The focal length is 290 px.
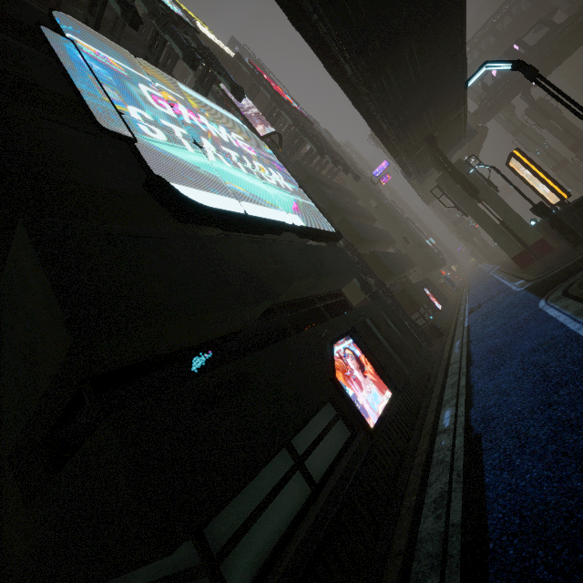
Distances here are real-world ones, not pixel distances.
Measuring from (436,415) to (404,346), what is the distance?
362 cm

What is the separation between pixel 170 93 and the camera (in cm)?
1042

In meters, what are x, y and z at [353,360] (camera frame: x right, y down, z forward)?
(1.65, 1.82, 7.72)

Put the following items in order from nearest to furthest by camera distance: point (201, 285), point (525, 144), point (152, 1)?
point (201, 285)
point (152, 1)
point (525, 144)

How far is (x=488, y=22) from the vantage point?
53531 millimetres

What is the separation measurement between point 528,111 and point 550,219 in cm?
3899

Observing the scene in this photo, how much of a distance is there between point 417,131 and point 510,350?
16.1 m

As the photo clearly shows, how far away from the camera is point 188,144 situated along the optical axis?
28.2ft

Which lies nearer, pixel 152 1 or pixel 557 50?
pixel 152 1

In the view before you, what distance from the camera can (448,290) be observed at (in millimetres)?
37719

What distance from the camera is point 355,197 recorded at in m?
29.5

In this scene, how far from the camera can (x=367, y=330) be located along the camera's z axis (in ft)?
31.2

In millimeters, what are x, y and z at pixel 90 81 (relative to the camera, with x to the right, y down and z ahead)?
(-4985, -5211, 7234)

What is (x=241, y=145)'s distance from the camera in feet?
40.6

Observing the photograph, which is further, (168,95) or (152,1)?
(152,1)

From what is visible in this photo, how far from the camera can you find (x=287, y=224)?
9.82m

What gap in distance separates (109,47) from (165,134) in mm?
4304

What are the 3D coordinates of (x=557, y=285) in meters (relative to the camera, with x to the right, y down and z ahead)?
(10.25, -0.23, 11.22)

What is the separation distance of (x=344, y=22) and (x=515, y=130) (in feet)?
191

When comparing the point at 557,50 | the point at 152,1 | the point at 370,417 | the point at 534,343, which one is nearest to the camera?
the point at 370,417

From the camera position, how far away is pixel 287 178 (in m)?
14.1

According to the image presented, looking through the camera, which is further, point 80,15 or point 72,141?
point 80,15

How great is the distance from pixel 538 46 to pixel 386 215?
28172 millimetres
